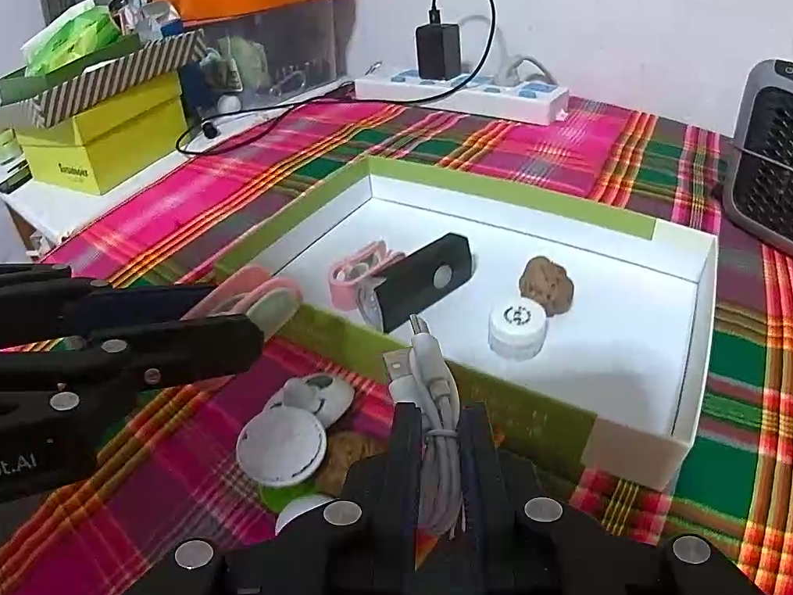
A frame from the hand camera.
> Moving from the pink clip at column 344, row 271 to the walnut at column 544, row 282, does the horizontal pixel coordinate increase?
yes
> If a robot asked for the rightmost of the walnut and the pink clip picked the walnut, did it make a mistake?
no
